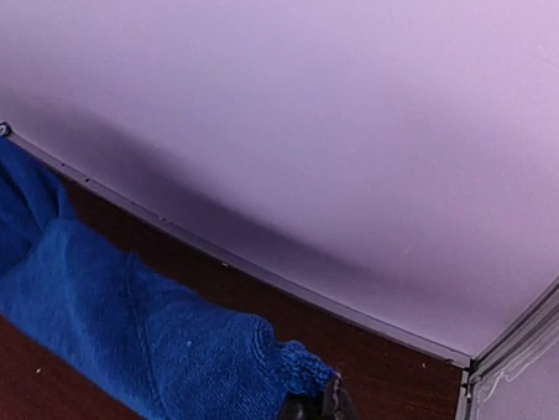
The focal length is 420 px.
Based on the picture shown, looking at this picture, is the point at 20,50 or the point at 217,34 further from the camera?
the point at 20,50

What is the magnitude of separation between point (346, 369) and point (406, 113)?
34.3 centimetres

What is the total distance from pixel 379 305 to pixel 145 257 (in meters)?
0.355

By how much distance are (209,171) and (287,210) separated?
0.123m

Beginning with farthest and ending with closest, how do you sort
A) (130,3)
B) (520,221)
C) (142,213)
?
(142,213)
(130,3)
(520,221)

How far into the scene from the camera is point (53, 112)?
2.166ft

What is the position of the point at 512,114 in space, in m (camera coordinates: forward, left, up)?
(0.370, -0.234, 0.094)

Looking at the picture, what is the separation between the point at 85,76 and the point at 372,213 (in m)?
0.469

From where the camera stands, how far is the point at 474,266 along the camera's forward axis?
493 millimetres

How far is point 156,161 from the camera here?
615mm

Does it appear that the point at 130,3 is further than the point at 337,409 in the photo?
Yes

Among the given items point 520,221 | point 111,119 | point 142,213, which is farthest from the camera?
point 142,213

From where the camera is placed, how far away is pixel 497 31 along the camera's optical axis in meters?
0.331

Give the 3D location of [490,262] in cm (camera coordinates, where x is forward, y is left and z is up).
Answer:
(48.0, -26.4, -6.9)

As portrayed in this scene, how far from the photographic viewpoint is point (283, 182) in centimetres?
53.9

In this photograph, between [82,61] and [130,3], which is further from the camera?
[82,61]

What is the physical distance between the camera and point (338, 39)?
40.3cm

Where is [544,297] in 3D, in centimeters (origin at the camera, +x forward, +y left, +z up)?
(46.5, -34.4, -12.1)

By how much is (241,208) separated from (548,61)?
435 millimetres

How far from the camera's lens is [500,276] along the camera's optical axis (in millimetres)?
485

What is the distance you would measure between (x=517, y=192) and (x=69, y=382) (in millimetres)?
575

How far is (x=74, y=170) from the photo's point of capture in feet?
2.331

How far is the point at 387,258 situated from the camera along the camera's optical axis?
1.777ft
